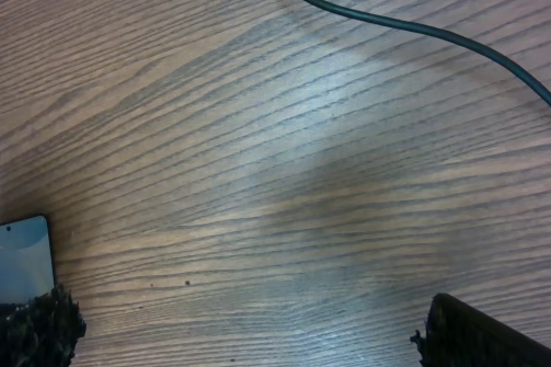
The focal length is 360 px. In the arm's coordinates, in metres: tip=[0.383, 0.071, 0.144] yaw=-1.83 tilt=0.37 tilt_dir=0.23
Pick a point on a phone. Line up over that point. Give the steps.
Phone: at (4, 274)
Where the gripper would land: (298, 209)
Offset right in the picture ~ -0.204 m
Offset up in the picture ~ -0.049 m
Picture right, in the arm's axes = (cos(yaw), sin(yaw)) = (cos(-1.83), sin(-1.83)) = (-0.256, -0.967)
Picture up, in the arm's axes = (-sin(yaw), cos(yaw)) = (0.967, -0.256)
Move = offset right * picture right + offset up * picture up = -0.204 * (-0.256, -0.967) + (-0.049) * (0.967, -0.256) = (0.005, 0.210) m
Target = tip + move = (0.383, 0.071) + (0.005, 0.210) = (0.388, 0.281) m
Distance to move = sqrt(0.005**2 + 0.210**2) = 0.210 m
Lined up before moving (within 0.02 m)? 0.210 >= 0.02, so no
